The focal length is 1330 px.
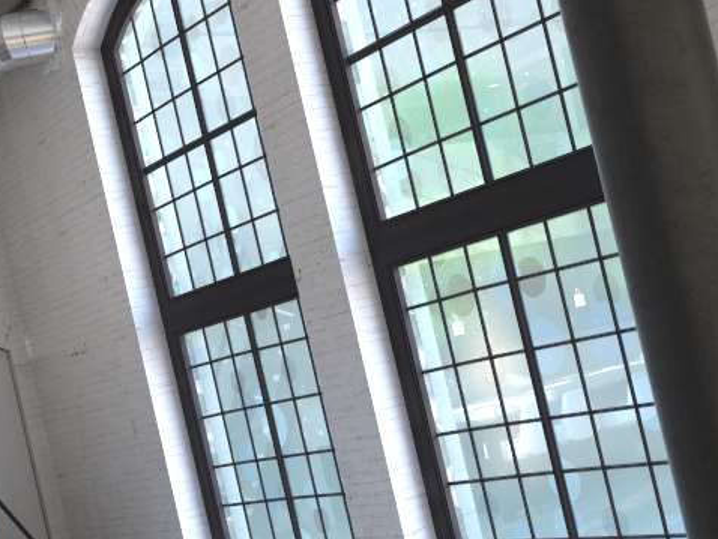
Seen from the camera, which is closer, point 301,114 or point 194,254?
point 301,114

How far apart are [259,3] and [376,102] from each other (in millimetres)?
1110

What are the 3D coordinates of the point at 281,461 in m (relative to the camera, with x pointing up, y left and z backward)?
(-1.48, 0.59, -10.26)

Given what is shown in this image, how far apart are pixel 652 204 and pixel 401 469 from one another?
4.31 metres

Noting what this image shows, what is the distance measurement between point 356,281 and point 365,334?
0.35 meters

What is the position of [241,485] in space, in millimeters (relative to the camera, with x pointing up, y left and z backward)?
(-1758, 954, -10840)

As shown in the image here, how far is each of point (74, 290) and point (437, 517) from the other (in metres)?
4.69

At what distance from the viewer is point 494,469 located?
8323 millimetres

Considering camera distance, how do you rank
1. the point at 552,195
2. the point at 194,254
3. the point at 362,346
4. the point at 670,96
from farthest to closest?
the point at 194,254 > the point at 362,346 > the point at 552,195 > the point at 670,96

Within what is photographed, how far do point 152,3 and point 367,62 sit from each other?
2.79 meters

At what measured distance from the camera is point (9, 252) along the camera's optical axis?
512 inches

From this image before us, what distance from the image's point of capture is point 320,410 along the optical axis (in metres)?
9.77

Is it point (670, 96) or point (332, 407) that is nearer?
point (670, 96)

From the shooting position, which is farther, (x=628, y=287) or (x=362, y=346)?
(x=362, y=346)

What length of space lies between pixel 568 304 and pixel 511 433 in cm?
101

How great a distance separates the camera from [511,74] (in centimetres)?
770

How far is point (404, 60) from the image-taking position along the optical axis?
27.7 ft

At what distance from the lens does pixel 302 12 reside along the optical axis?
8.97 m

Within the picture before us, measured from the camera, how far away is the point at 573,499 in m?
7.80

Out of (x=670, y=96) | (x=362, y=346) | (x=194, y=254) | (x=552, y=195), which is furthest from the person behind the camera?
(x=194, y=254)

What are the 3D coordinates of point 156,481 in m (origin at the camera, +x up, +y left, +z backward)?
(-1.79, 1.70, -11.30)

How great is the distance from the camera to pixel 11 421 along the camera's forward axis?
12883 millimetres

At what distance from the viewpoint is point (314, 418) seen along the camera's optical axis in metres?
9.85
